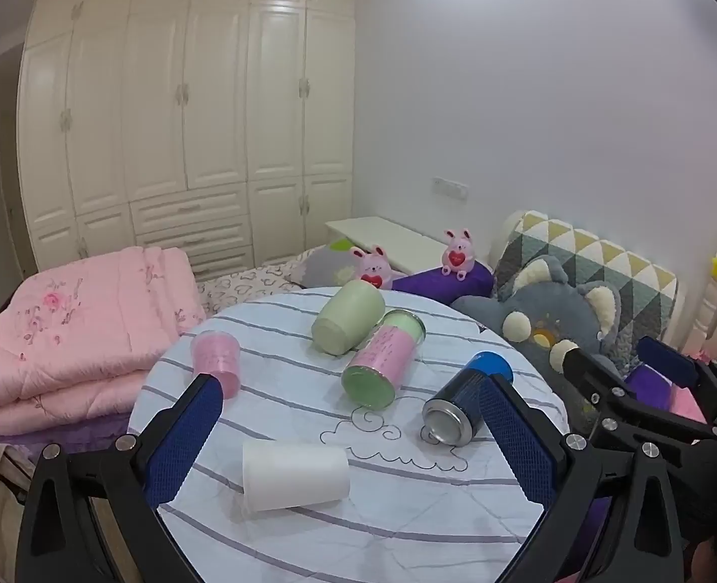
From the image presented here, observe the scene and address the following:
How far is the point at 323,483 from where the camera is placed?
0.215m

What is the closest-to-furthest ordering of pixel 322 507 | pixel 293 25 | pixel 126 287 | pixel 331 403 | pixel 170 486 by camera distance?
pixel 170 486 < pixel 322 507 < pixel 331 403 < pixel 126 287 < pixel 293 25

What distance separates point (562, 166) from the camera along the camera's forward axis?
0.934 meters

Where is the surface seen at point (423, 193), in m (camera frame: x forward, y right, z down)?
(1.646, 0.364, -0.545)

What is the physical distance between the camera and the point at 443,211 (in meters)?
1.548

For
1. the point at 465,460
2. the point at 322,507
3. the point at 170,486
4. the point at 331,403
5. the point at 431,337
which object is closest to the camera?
the point at 170,486

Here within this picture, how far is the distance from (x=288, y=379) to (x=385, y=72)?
193.7 centimetres

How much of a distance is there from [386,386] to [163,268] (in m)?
1.229

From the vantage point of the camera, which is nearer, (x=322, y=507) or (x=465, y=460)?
(x=322, y=507)

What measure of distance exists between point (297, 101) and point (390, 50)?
0.702 meters

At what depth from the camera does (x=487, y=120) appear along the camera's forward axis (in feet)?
3.814

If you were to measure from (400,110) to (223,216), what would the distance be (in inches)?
50.44

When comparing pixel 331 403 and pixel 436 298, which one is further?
pixel 436 298

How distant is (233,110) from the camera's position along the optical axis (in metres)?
1.563

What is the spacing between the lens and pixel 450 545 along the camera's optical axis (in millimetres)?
192

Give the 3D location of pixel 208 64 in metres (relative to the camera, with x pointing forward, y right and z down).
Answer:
(1.338, -0.894, -1.374)

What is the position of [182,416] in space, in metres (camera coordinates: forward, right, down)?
(0.077, -0.052, 0.038)

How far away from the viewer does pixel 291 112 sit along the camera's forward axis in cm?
176.1

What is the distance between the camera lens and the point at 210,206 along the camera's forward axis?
1.747 m

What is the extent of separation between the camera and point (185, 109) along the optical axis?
1402 millimetres

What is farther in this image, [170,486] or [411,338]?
[411,338]

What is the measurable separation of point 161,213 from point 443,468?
195.3 centimetres

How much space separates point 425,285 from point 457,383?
0.654m
